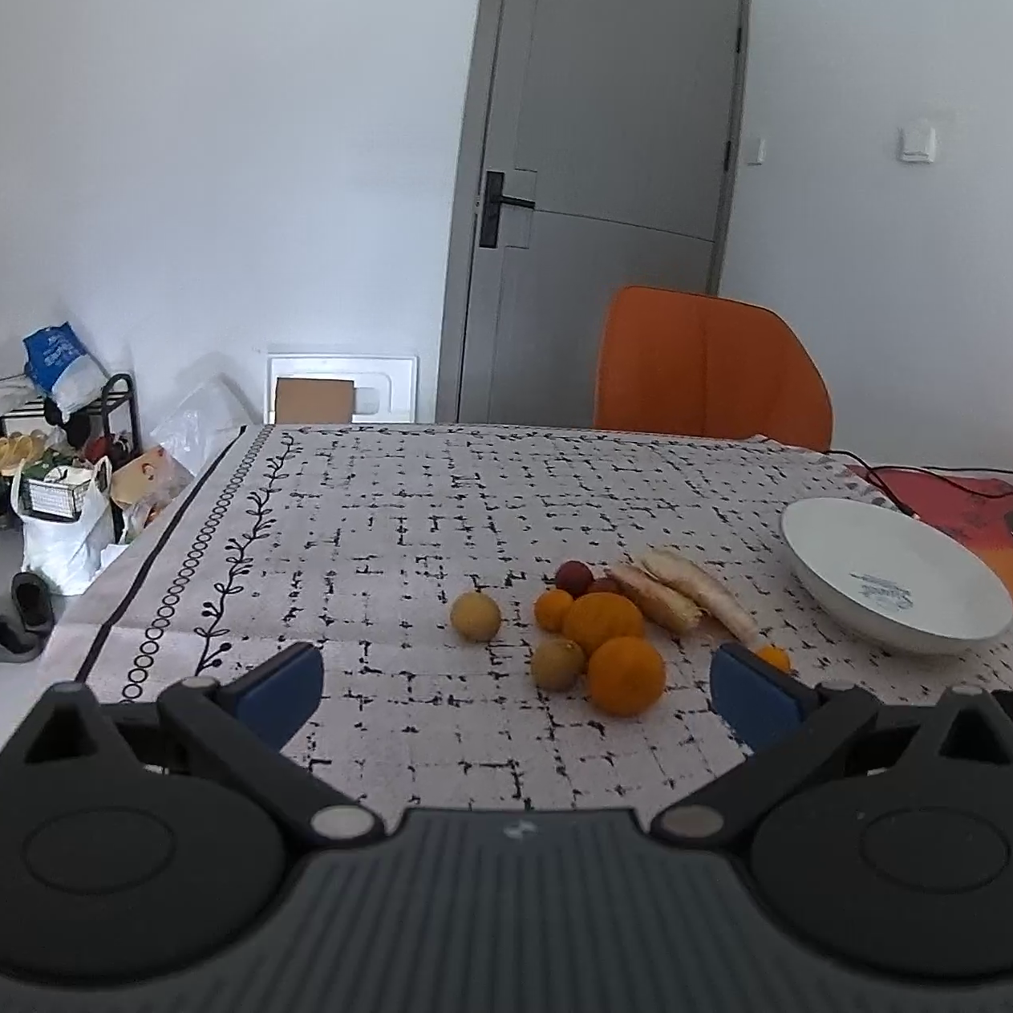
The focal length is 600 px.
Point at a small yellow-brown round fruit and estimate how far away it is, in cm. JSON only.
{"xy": [473, 613], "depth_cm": 31.6}
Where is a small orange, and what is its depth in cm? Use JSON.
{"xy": [625, 674], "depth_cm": 27.2}
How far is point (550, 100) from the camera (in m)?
1.494
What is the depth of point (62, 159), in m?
1.224
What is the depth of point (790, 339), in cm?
98.0
